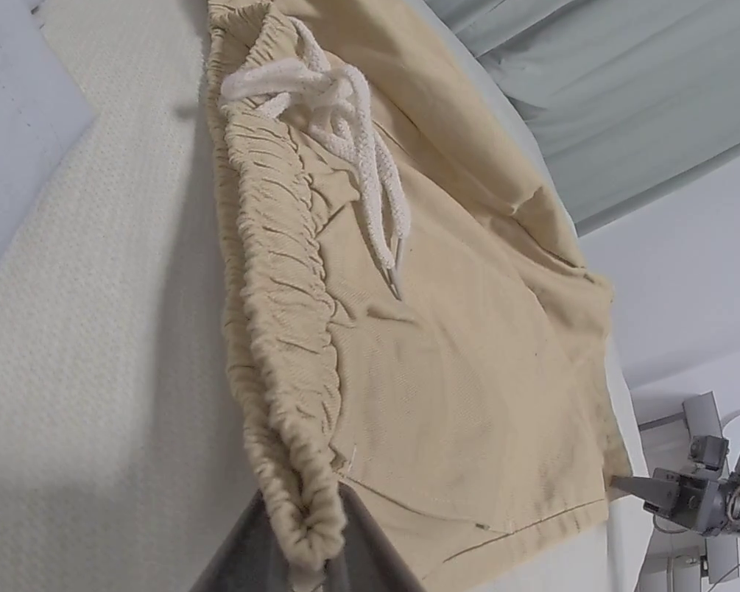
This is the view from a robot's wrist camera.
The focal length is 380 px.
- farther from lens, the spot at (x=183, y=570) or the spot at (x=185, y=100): The spot at (x=185, y=100)
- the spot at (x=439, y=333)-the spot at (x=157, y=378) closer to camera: The spot at (x=157, y=378)
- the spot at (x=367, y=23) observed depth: 0.150 m
